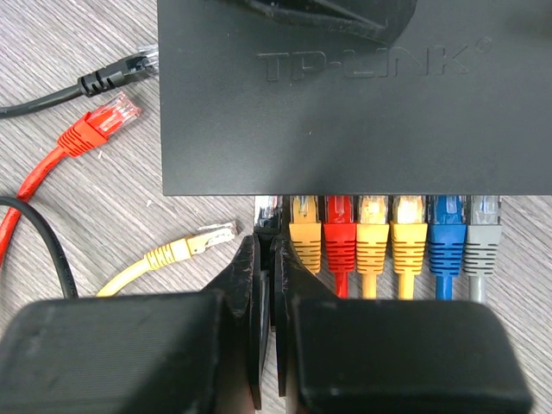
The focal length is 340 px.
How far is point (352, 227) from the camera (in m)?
0.138
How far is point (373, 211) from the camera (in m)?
0.136
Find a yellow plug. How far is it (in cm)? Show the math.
Position in the image: (305, 228)
Endpoints: (290, 235), (321, 235)
Size in pixels = 321 - 290 = 31 px
Real size ≈ 1.3 cm
Distance from the camera = focal length · real size / size in pixels = 340 · 1.3 / 31 = 14.3 cm
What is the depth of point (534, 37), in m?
0.116
